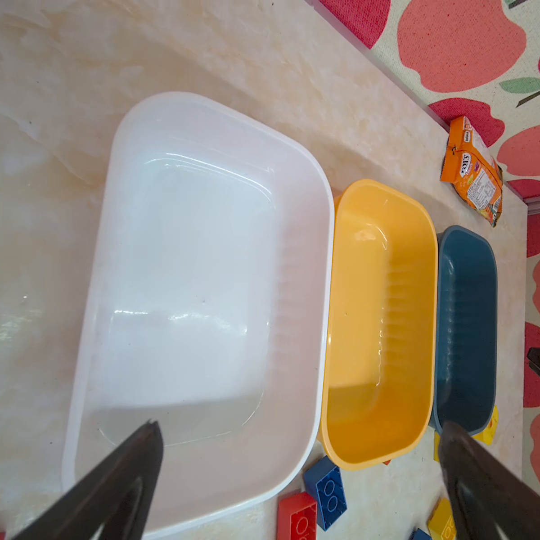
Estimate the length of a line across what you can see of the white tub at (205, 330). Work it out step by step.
Actual size ≈ 16.1 cm
Edges: (87, 303), (325, 339)
Size in pixels = sqrt((325 - 87)^2 + (339 - 303)^2) = 241 px
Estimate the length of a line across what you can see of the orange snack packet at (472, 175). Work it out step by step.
Actual size ≈ 16.9 cm
Edges: (448, 140), (499, 215)
Size in pixels = sqrt((499 - 448)^2 + (215 - 140)^2) = 91 px
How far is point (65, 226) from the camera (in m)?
0.20
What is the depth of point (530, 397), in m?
0.70
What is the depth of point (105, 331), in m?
0.21
